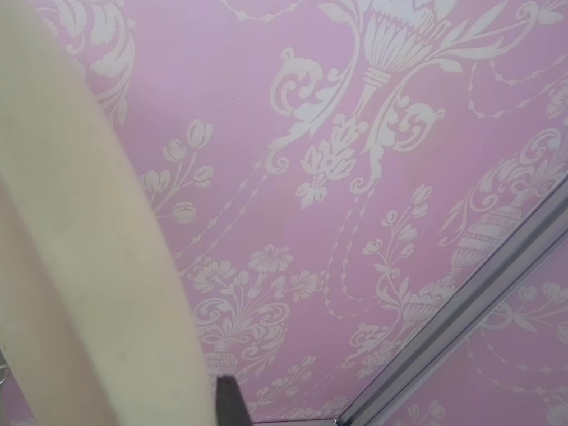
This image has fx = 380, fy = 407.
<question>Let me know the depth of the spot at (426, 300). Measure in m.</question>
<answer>0.590 m</answer>
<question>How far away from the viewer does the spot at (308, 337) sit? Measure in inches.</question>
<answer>21.3 in</answer>
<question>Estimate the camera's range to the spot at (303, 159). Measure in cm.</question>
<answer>35.7 cm</answer>
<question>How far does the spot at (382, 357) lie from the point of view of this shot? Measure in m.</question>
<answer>0.652 m</answer>
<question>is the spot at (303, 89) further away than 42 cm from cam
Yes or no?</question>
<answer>No</answer>
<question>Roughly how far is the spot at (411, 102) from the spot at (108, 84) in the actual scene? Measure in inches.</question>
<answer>10.4 in</answer>
